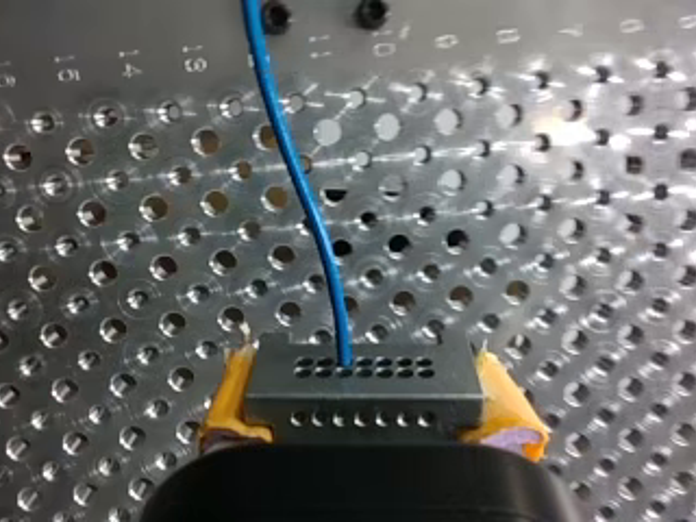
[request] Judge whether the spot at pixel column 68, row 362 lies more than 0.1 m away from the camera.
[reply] Yes.
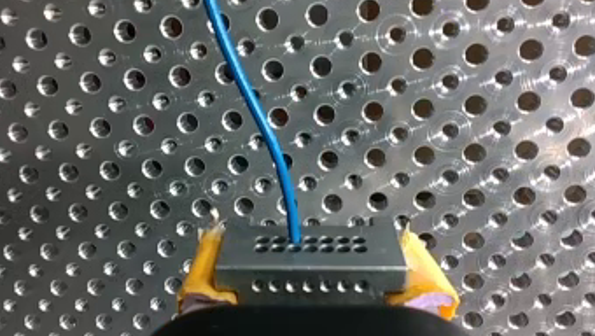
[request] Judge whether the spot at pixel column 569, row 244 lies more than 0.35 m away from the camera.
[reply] No.
